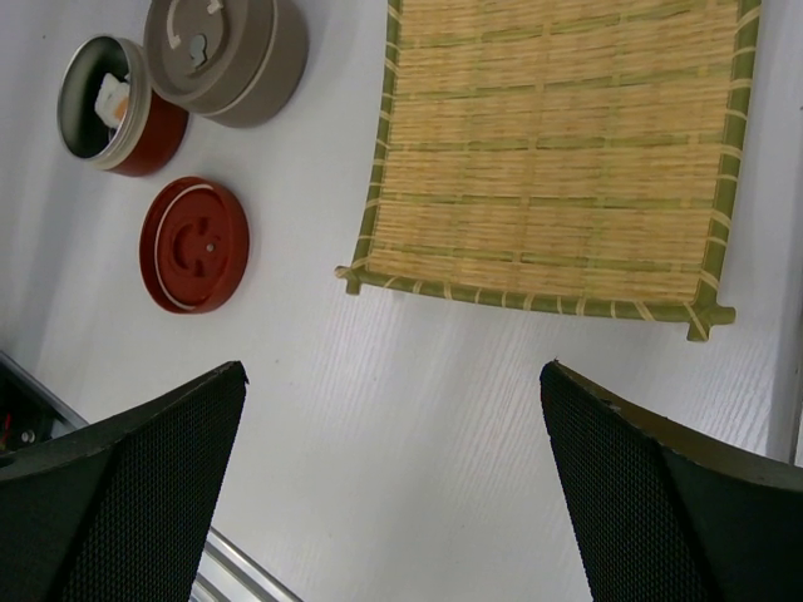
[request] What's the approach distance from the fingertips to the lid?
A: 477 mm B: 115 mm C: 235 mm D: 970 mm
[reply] C
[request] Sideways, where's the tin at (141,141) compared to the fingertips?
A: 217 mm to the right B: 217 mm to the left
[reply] B
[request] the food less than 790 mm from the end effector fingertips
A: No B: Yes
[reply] B
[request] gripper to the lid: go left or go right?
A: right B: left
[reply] B
